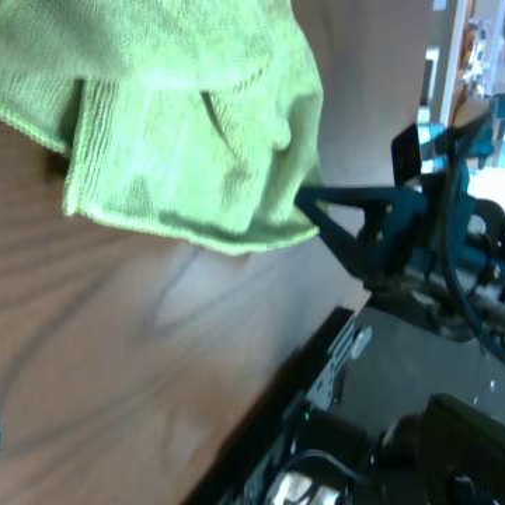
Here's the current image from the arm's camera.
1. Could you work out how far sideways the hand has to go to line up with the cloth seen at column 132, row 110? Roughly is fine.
3 centimetres to the left
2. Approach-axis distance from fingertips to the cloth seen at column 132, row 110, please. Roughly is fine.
12 centimetres
